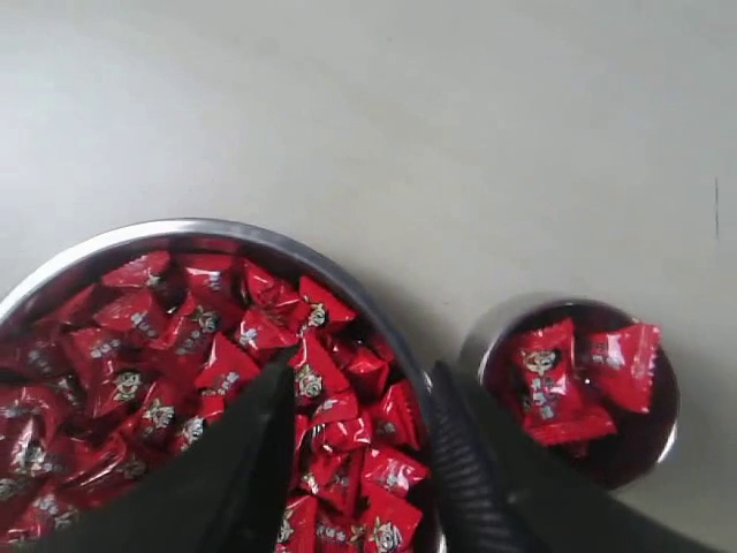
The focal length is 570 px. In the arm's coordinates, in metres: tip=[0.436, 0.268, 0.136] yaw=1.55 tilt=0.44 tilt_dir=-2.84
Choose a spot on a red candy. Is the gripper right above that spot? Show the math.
Red candy: pixel (617, 357)
Spot straight below the gripper: (401, 346)
Offset right in the picture: about 0.074 m
Offset up in the picture: about 0.004 m
Picture right, in the arm's axes = (cos(yaw), sin(yaw)) = (cos(1.55), sin(1.55)) = (0.021, 1.000)
Picture up, in the arm's axes = (-sin(yaw), cos(yaw)) = (-1.000, 0.021)
Move = offset right * picture right + offset up * picture up = 0.074 * (0.021, 1.000) + 0.004 * (-1.000, 0.021) = (-0.002, 0.074) m
Target = tip + move = (0.436, 0.268) + (-0.002, 0.074) = (0.434, 0.342) m
Distance to move = sqrt((-0.002)^2 + 0.074^2) = 0.074 m
Lined up (within 0.02 m)? 0.074 >= 0.02, so no
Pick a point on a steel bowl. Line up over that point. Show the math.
Steel bowl: pixel (620, 457)
Spot straight below the gripper: (401, 346)
Offset right in the picture: about 0.079 m
Offset up in the picture: about -0.033 m
Picture right, in the arm's axes = (cos(yaw), sin(yaw)) = (cos(1.55), sin(1.55)) = (0.021, 1.000)
Picture up, in the arm's axes = (-sin(yaw), cos(yaw)) = (-1.000, 0.021)
Move = offset right * picture right + offset up * picture up = 0.079 * (0.021, 1.000) + (-0.033) * (-1.000, 0.021) = (0.035, 0.078) m
Target = tip + move = (0.436, 0.268) + (0.035, 0.078) = (0.471, 0.346) m
Distance to move = sqrt(0.035^2 + 0.078^2) = 0.085 m
Lined up before the move (within 0.02 m)? 0.085 >= 0.02, so no
